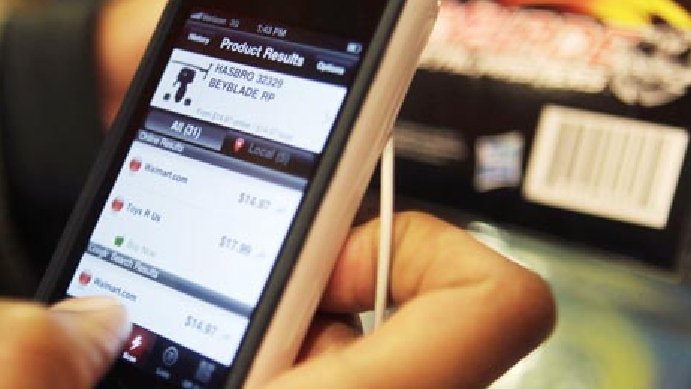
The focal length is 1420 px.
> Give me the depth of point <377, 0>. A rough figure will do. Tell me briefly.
Roughly 26 cm.
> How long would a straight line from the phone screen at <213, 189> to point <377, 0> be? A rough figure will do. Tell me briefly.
Roughly 5 cm.
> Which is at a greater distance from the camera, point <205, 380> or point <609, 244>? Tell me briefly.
Point <609, 244>, by depth.
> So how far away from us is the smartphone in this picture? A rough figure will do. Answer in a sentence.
That's 27 cm.
